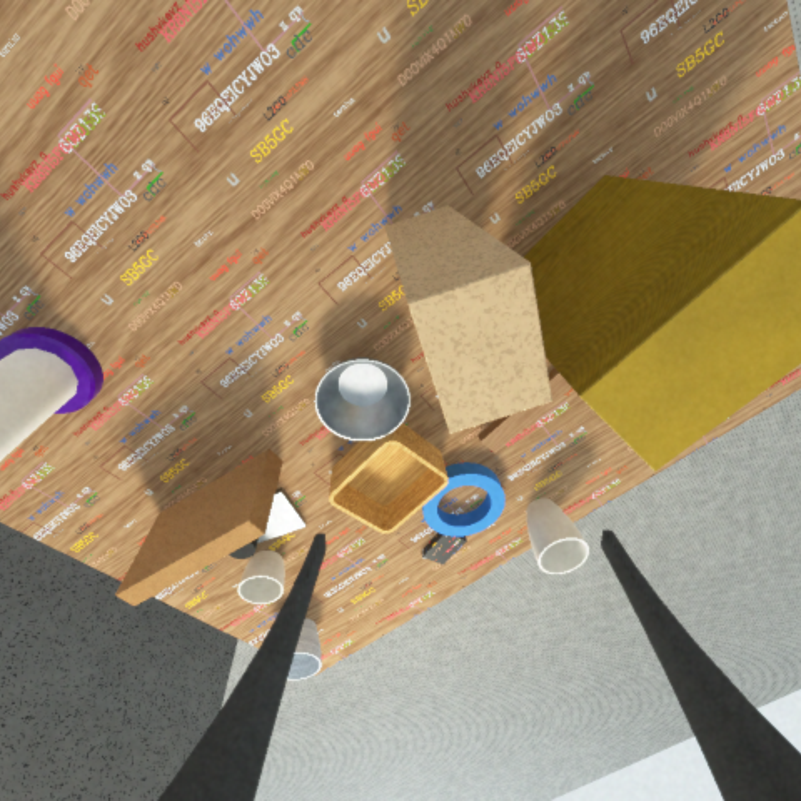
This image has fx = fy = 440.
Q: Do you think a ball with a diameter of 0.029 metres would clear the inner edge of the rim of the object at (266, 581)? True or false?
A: True
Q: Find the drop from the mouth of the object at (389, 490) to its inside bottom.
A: Approx. 0.046 metres
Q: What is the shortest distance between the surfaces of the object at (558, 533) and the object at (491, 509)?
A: Approx. 0.044 metres
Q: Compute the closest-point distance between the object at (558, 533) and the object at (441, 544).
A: Approx. 0.091 metres
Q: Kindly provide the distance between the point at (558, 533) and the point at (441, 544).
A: Approx. 0.173 metres
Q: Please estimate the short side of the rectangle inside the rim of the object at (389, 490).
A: Approx. 0.092 metres
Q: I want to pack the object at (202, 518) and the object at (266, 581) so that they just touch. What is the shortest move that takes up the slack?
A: Approx. 0.099 metres
